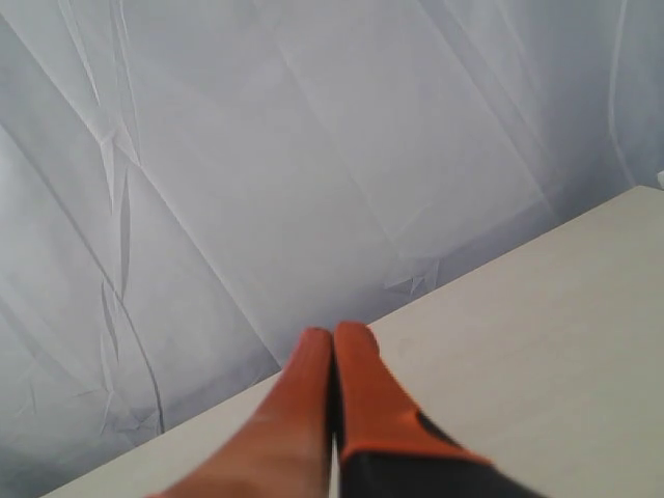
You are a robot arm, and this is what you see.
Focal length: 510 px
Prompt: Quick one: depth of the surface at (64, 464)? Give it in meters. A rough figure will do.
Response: 0.85

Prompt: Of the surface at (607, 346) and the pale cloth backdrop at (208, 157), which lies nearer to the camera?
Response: surface at (607, 346)

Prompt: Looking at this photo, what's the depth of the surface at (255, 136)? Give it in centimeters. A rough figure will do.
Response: 70

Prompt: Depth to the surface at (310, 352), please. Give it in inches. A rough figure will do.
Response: 4

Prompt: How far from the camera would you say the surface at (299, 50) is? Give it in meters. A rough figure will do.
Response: 0.67

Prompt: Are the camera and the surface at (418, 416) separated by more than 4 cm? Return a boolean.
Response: True

